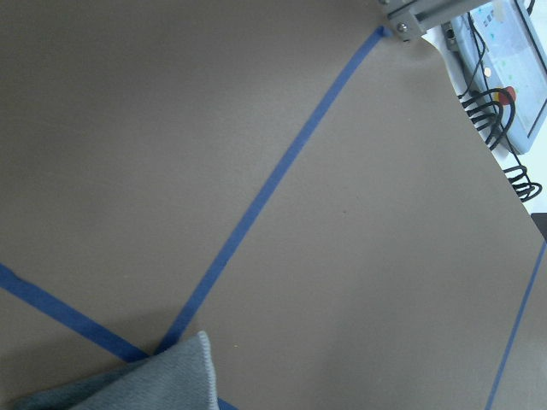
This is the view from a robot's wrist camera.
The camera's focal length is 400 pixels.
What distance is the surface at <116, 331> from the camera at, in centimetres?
24.6 centimetres.

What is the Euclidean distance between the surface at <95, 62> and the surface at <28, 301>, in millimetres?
146 millimetres.

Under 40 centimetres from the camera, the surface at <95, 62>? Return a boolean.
True

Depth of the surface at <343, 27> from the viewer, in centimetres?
35.8 centimetres.

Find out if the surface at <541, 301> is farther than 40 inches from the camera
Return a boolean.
False

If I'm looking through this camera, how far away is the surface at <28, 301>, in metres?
0.221 metres.

